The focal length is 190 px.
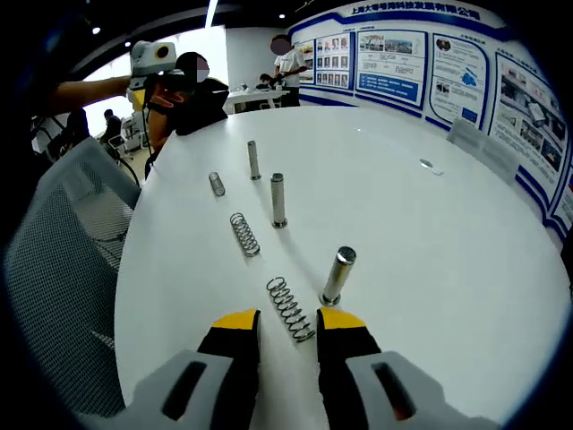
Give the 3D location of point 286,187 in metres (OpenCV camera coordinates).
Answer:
(-0.004, -0.046, 0.254)

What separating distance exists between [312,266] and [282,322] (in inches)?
2.20

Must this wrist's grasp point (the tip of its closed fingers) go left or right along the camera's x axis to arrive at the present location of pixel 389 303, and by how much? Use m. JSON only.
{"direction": "right", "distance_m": 0.078}

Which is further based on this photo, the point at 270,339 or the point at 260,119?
the point at 260,119

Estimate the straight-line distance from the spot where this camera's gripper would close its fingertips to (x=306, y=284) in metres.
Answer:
0.03

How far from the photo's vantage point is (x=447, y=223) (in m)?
0.20

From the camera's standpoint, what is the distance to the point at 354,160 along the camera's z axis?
1.062ft

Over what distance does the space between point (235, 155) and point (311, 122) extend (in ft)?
1.07

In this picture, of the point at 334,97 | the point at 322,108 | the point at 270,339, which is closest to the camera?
the point at 270,339

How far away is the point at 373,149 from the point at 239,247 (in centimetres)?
36.9

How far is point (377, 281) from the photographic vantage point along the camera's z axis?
0.15 m

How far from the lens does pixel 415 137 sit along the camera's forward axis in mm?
533

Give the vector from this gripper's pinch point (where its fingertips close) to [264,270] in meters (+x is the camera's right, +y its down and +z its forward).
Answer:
(-0.026, -0.019, 0.033)

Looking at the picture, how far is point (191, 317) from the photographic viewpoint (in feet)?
0.40

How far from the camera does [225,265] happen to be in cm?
16.1

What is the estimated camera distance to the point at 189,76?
0.22 metres

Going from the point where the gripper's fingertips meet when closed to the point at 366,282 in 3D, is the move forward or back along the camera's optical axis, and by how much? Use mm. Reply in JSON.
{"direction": "forward", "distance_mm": 22}

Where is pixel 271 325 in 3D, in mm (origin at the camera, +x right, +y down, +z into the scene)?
(-13, 76, 122)

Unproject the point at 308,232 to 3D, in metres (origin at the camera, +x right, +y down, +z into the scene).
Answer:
(0.019, 0.011, 0.192)

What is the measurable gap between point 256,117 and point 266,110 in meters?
0.16

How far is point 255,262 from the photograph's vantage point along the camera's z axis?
16.5 centimetres

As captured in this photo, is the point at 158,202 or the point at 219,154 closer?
the point at 158,202

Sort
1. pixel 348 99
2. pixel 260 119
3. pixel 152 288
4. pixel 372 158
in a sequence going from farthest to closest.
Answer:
1. pixel 348 99
2. pixel 260 119
3. pixel 372 158
4. pixel 152 288

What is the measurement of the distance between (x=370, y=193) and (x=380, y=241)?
91mm

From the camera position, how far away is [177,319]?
0.390ft

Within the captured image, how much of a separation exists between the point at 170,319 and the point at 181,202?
6.67 inches

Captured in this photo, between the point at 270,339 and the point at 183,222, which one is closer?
the point at 270,339
